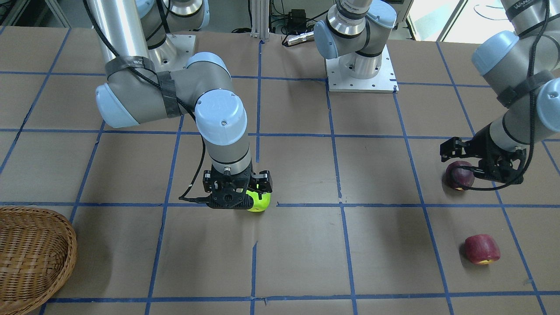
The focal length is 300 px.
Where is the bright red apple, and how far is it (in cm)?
(482, 249), 75.3 cm
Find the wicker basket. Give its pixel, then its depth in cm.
(39, 248), 74.9 cm
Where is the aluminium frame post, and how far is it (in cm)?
(260, 9), 109.0 cm
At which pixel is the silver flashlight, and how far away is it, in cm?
(307, 36), 115.3 cm
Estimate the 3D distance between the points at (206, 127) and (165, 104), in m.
0.11
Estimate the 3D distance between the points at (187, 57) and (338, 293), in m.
0.93
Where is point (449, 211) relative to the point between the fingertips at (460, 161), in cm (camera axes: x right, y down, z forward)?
3.4, 14.4, 11.0
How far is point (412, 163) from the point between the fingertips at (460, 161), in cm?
19.2
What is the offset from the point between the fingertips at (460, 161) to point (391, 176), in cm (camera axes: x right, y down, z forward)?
-11.6, 4.4, 15.9
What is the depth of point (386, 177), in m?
0.92
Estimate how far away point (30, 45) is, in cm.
112.0
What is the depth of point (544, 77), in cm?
48.7
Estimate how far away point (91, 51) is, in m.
1.12
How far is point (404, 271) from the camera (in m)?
0.78
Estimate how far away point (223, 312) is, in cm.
71.6
